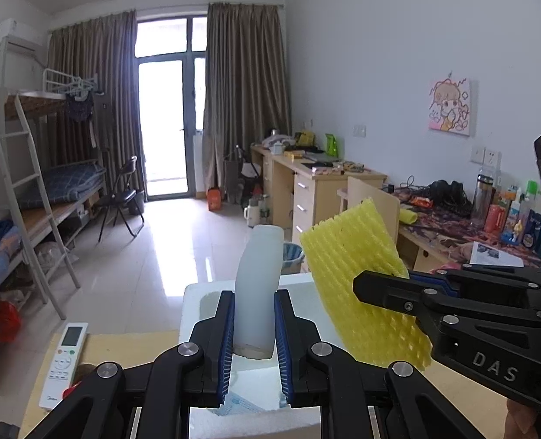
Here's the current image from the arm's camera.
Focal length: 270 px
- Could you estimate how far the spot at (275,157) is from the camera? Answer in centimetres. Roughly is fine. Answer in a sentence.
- The spot at (275,157) lies at roughly 234 cm from the camera.
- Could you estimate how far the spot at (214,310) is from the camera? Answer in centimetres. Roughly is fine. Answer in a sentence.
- The spot at (214,310) lies at roughly 25 cm from the camera.
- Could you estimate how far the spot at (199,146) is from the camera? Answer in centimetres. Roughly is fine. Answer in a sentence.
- The spot at (199,146) lies at roughly 338 cm from the camera.
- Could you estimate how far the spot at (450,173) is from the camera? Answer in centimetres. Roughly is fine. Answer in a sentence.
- The spot at (450,173) lies at roughly 117 cm from the camera.
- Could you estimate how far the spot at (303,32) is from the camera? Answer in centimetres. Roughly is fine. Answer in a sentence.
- The spot at (303,32) lies at roughly 257 cm from the camera.
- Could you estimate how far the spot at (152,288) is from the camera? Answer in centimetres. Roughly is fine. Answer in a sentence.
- The spot at (152,288) lies at roughly 166 cm from the camera.
